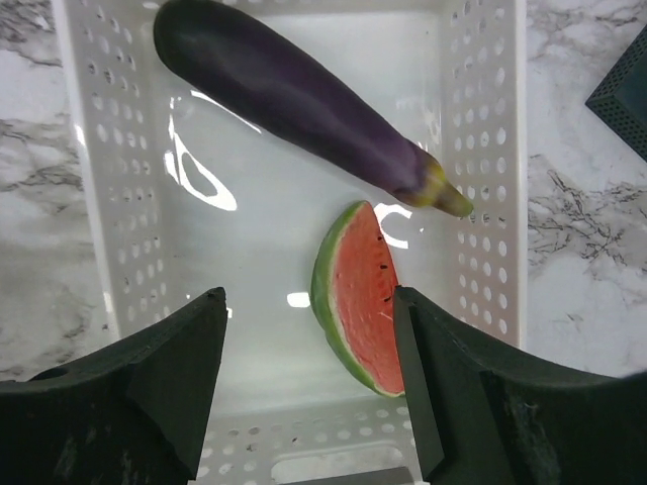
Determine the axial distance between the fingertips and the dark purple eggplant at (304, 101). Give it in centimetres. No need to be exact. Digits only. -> 12
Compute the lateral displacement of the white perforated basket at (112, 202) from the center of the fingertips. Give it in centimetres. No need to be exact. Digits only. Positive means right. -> -10
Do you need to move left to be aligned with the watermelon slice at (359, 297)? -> No.
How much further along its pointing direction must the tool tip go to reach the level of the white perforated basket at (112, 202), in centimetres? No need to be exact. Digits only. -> 6
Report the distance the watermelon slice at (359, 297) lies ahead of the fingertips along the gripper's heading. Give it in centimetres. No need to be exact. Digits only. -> 5
